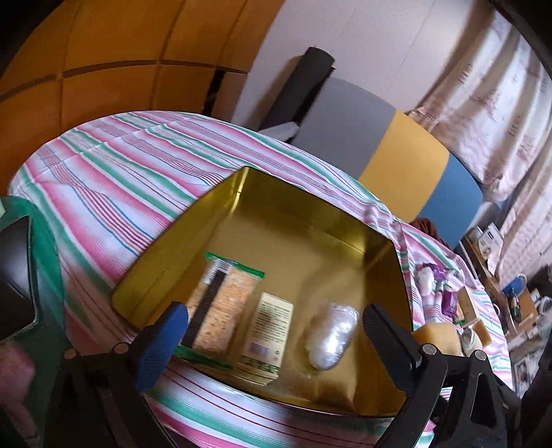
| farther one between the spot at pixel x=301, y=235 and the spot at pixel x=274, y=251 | the spot at pixel x=301, y=235 |
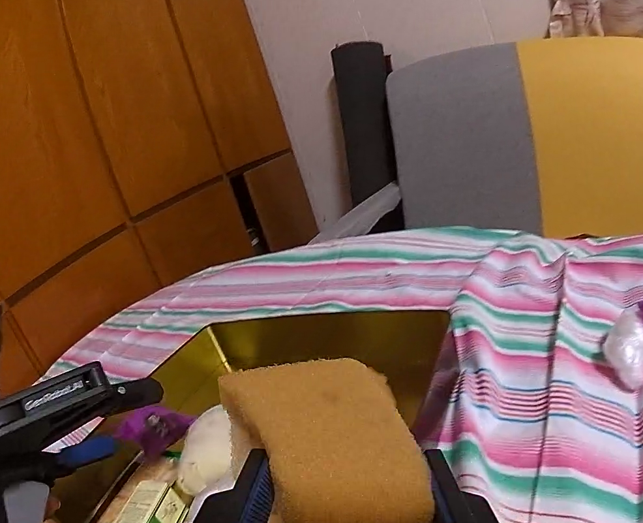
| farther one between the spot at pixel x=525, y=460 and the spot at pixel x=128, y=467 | the spot at pixel x=128, y=467 |
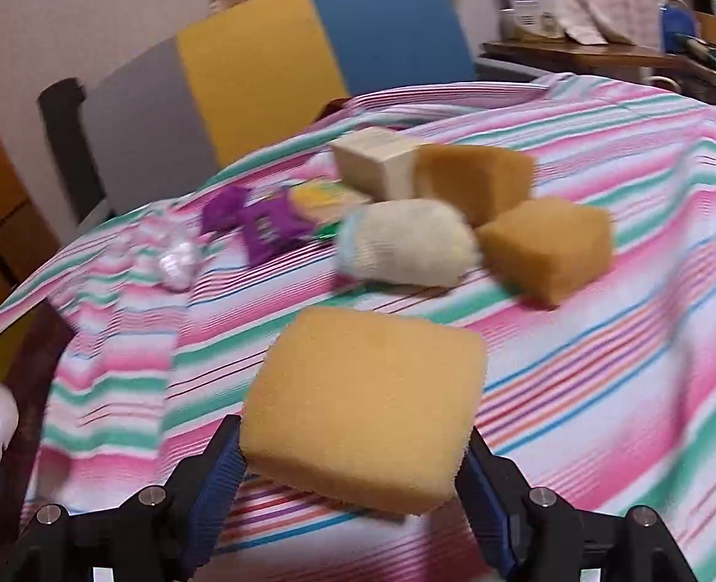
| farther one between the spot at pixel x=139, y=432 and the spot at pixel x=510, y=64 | the spot at pixel x=510, y=64 |
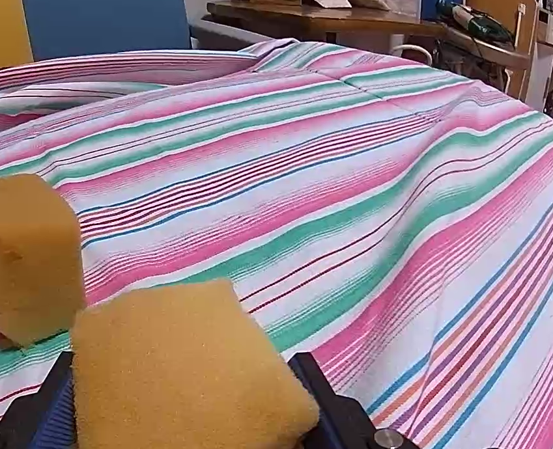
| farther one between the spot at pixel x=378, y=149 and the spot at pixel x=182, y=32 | the spot at pixel x=182, y=32 |
